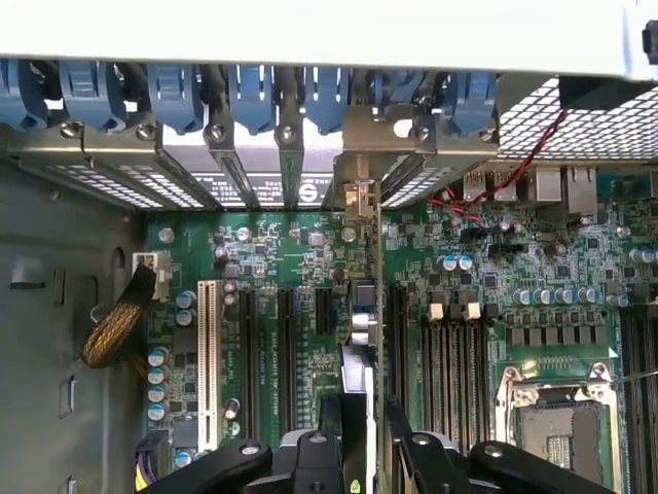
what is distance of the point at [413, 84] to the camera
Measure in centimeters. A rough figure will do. About 11 centimetres.
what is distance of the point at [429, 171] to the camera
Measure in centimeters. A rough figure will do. About 14 centimetres.
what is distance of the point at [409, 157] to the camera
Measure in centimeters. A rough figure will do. About 13 centimetres.
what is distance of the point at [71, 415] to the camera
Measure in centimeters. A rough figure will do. About 16 centimetres.
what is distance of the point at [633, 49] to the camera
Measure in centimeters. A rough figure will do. About 9 centimetres.
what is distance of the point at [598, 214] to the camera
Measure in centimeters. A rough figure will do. About 25 centimetres.
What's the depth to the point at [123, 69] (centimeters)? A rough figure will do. About 11 centimetres.
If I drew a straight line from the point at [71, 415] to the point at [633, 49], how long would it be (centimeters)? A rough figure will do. About 21 centimetres.
